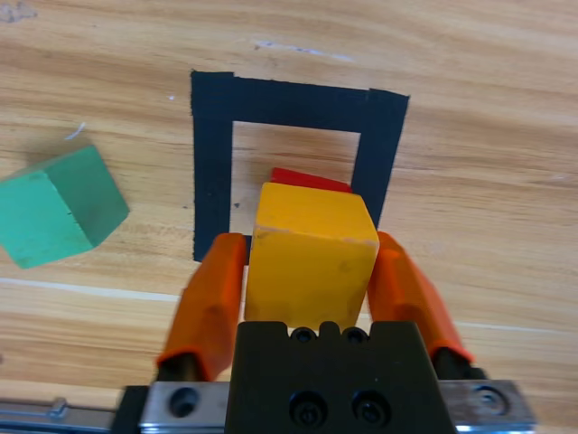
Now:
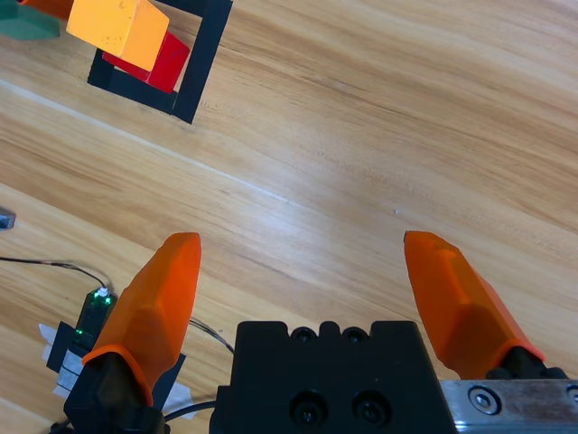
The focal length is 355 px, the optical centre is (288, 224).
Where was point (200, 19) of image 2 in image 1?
[355, 136]
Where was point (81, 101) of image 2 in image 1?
hidden
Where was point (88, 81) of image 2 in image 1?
[196, 258]
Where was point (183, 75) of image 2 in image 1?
hidden
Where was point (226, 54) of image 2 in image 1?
[408, 178]
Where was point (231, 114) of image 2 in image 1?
[424, 252]
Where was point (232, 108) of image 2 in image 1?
[424, 245]
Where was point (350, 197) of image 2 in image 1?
out of view
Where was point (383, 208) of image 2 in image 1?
out of view
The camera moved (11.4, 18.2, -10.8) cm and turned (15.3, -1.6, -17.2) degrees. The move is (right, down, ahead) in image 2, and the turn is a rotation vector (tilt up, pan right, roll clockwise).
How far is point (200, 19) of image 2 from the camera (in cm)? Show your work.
Match in image 1: (355, 136)
Lens distortion: small
With the camera's turn undone = (355, 136) rotated by (-15.3, 1.6, 17.2) degrees = (372, 256)
Shift in y = 256 - 19 = 237 px
Pixels from centre = 256 - 224 = 32 px
Depth = (focal length × move down - pixels from centre × move ahead) / shift = (355 × 18.2 - 32 × (-10.8)) / 237 = (6461 - (-345.6)) / 237 = 6806.6 / 237 = 28.7 cm
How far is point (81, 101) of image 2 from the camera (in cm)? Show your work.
Match in image 1: hidden, so can't triangulate
Estimated depth ≈ 31.0 cm
